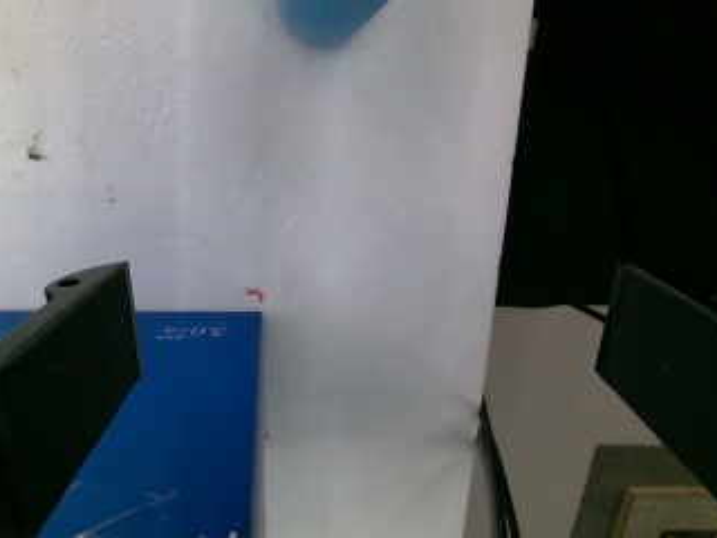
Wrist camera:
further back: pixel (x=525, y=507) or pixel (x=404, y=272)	pixel (x=525, y=507)
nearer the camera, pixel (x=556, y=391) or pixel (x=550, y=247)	pixel (x=550, y=247)
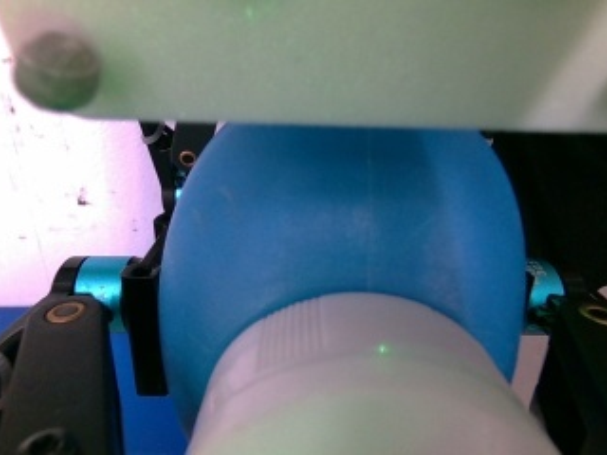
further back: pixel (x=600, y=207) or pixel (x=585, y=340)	pixel (x=600, y=207)
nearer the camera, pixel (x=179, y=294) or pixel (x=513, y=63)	pixel (x=513, y=63)
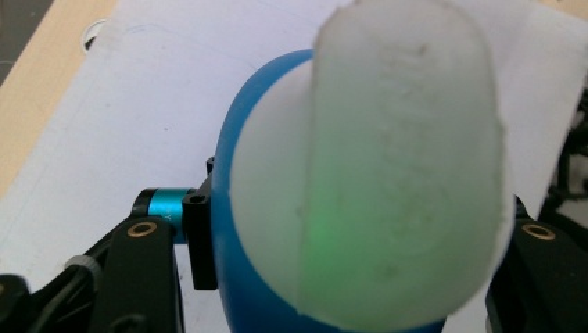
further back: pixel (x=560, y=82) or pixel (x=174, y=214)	pixel (x=560, y=82)
